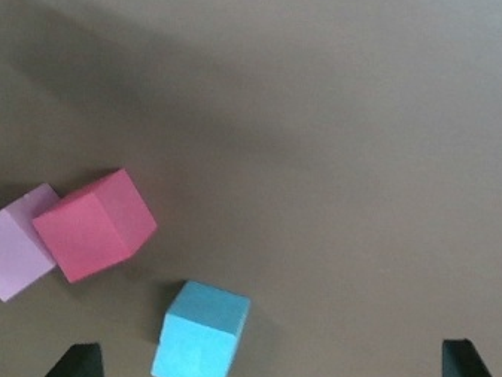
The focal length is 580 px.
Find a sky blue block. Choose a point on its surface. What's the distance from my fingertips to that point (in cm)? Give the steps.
Where the fingertips would meet: at (273, 348), depth: about 16.4 cm
Sky blue block: at (200, 337), depth: about 45.8 cm
Ahead = object depth - fingertip depth = 45.8 - 16.4 = 29.4 cm
Right of the fingertips: about -7.8 cm
Down from the fingertips: about 9.9 cm
Straight-line distance = sqrt(ahead^2 + right^2 + down^2) = sqrt(29.4^2 + (-7.8)^2 + 9.9^2) = 32.0 cm
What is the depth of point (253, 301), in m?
0.510
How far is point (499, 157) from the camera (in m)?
0.457
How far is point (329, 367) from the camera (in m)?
0.518
